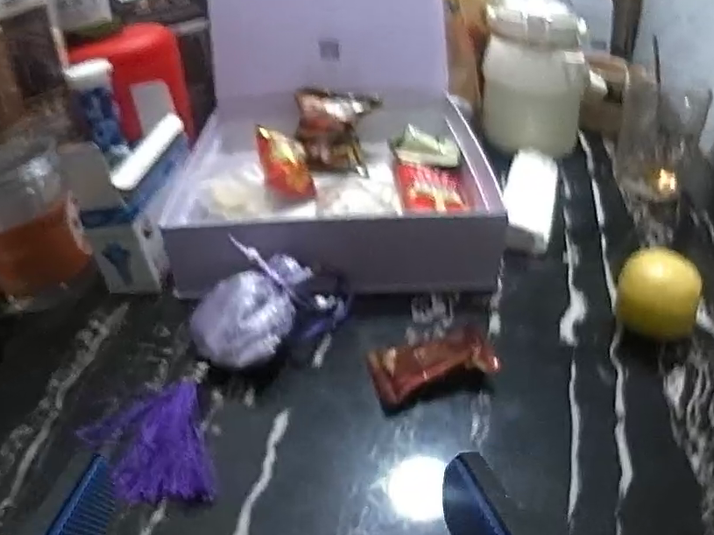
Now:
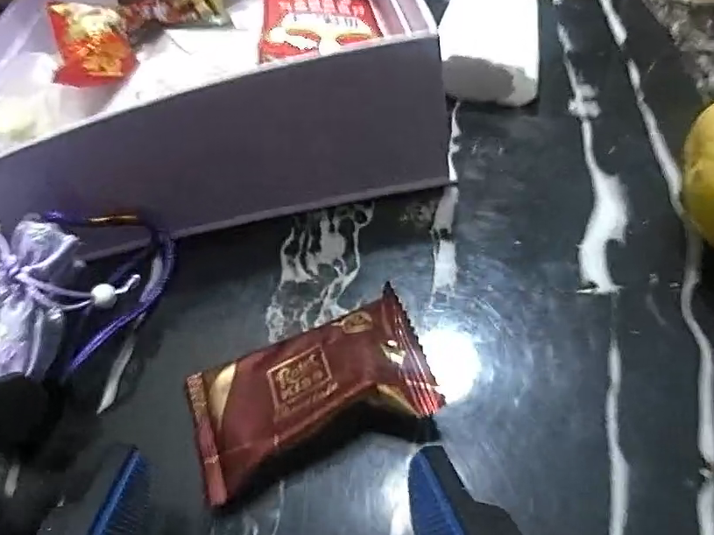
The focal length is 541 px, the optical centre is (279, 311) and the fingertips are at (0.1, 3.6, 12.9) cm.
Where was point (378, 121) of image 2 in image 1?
[471, 251]
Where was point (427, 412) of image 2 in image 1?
[490, 373]
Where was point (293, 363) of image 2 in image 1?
[428, 349]
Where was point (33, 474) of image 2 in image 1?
[263, 397]
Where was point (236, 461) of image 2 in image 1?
[402, 385]
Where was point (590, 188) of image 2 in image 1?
[568, 297]
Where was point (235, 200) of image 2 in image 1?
[389, 277]
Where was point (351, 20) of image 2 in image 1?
[451, 192]
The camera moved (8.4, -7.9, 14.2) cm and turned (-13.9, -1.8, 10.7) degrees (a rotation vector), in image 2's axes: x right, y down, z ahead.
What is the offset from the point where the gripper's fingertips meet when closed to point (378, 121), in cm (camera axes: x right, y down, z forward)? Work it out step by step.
Same point in image 1: (471, 251)
Lens distortion: too large to triangulate
Estimated depth ≈ 15.3 cm
Right of the camera ≈ 3.0 cm
Down from the camera ≈ -5.7 cm
Offset = (right, down, depth) − fingertips = (3.0, -5.7, 15.3) − (0.1, 3.6, 12.9) = (2.9, -9.3, 2.4) cm
Between the fingers? no
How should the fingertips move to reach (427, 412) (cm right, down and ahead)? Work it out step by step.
Same point in image 1: (490, 373)
Lens distortion: small
Corrected for the turn = (490, 373) rotated by (13.9, 1.8, -10.7) degrees = (508, 199)
Disparity in y = 199 − 412 = -213 px
Pixels from centre = 199 − 311 = -112 px
Depth = (focal length × move down − pixels from centre × move ahead) / disparity = (541 × (-7.9) − (-112) × 14.2) / (-213) = (-4273.9 − (-1590.4)) / (-213) = -2683.5 / (-213) = 12.6 cm
Right of the camera ≈ 3.6 cm
Down from the camera ≈ 2.5 cm
Offset = (right, down, depth) − fingertips = (3.6, 2.5, 12.6) − (0.1, 3.6, 12.9) = (3.5, -1.1, -0.3) cm
Between the fingers? maybe
